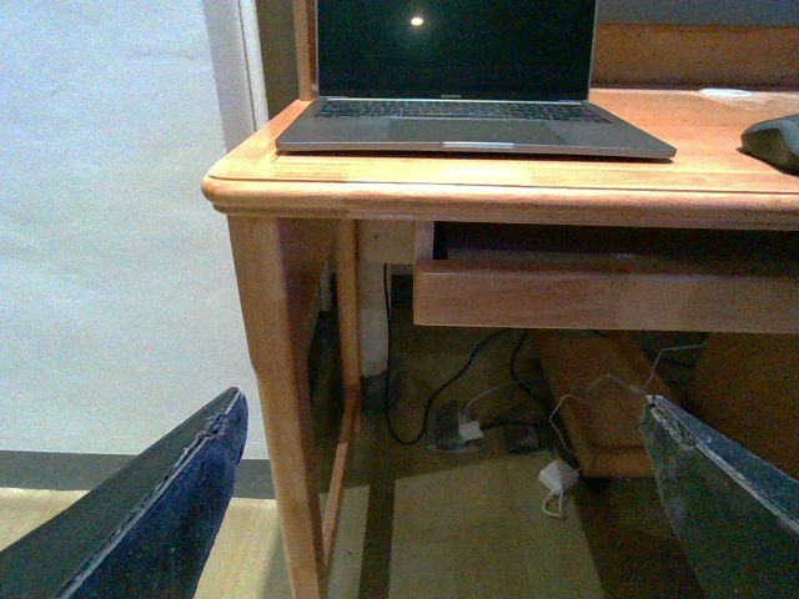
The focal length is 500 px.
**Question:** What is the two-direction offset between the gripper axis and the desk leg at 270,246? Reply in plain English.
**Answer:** In gripper coordinates, pointing the fingers straight at the desk leg at 270,246 calls for a shift of 10.2 centimetres to the left and 7.4 centimetres down.

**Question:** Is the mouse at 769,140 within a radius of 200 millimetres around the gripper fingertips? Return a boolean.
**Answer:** false

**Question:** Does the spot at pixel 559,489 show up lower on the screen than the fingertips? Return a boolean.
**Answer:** True.

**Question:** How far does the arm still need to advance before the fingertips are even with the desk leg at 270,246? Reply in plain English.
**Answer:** Depth-wise, along the approach, the desk leg at 270,246 lies in front of the fingers by 25.9 centimetres.

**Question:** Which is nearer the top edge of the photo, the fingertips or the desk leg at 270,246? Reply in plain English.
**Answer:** The desk leg at 270,246 is nearer the top of the photo than the fingertips.

